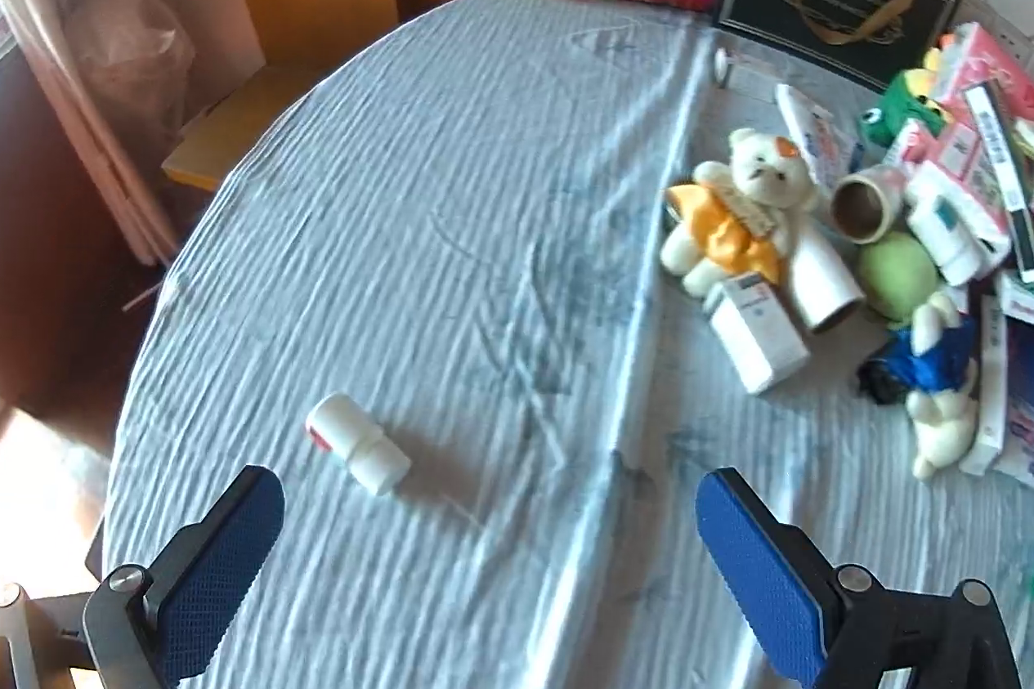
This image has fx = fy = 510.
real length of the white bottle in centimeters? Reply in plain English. 5.5 centimetres end to end.
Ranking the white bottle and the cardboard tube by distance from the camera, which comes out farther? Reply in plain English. The cardboard tube sits farther back.
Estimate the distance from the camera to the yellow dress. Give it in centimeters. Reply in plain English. Depth: 26.5 centimetres.
